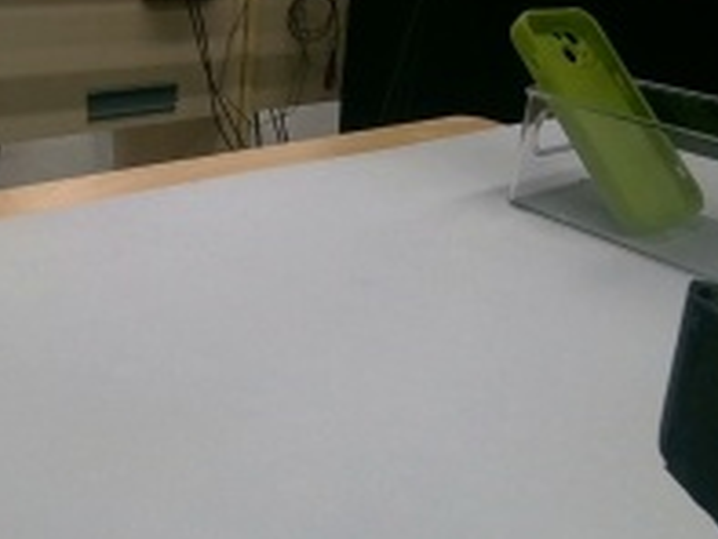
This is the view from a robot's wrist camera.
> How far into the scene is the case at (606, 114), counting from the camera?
18.6 inches
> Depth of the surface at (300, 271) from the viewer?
15.8 inches
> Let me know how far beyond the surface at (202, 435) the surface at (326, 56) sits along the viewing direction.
61.0 inches
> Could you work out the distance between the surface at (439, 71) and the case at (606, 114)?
41.0 inches
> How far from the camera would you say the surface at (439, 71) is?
58.1 inches
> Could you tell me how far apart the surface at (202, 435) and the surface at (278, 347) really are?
2.7 inches
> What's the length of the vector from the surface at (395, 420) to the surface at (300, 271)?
5.0 inches
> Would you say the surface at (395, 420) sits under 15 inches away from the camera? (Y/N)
Y
